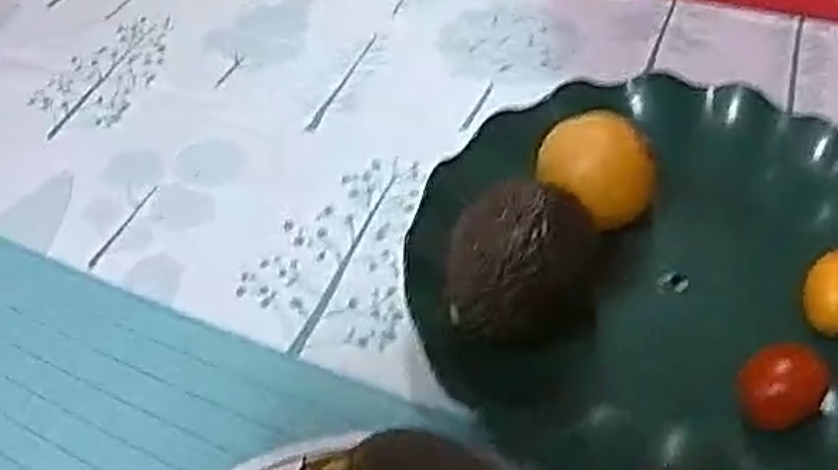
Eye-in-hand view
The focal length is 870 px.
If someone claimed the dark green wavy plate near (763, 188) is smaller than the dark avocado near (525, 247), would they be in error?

yes

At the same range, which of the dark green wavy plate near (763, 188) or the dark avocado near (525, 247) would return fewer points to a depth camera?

the dark avocado

